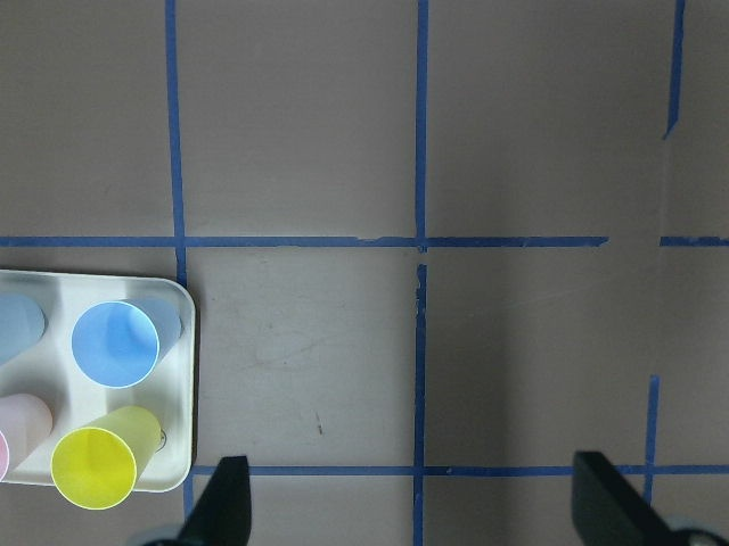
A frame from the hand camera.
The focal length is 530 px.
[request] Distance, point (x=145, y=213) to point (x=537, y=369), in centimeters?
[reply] About 42.2 centimeters.
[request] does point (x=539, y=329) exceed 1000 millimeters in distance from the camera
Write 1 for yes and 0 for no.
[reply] 0
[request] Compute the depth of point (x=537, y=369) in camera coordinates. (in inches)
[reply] About 21.2 inches.
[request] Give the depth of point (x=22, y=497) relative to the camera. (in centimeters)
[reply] About 55.5 centimeters.
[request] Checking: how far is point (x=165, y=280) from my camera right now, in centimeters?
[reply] About 52.0 centimeters.
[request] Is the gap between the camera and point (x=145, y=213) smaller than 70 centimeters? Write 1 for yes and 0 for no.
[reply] 1
